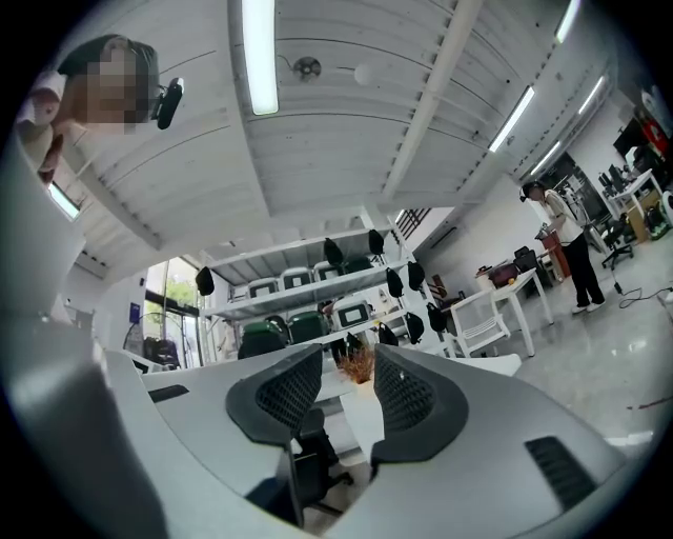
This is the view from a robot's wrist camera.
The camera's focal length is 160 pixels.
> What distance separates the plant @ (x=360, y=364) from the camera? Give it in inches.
Around 29.8 in
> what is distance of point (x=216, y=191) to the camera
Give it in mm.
Around 1567 mm
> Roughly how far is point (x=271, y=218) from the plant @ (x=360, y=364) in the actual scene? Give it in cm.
Around 214.1 cm
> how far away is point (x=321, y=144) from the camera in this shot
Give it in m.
Around 1.567 m
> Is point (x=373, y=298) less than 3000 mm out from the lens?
No
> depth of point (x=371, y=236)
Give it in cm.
Around 148.0 cm
